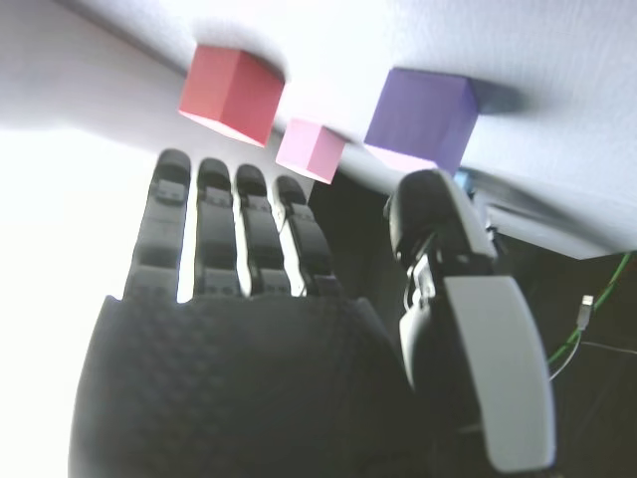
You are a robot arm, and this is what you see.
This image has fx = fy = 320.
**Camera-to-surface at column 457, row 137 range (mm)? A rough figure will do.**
181 millimeters

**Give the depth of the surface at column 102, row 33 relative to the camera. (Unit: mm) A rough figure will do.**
315 millimeters

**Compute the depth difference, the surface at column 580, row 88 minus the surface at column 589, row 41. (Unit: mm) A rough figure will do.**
28 millimeters

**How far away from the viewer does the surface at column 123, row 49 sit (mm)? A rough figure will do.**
337 millimeters

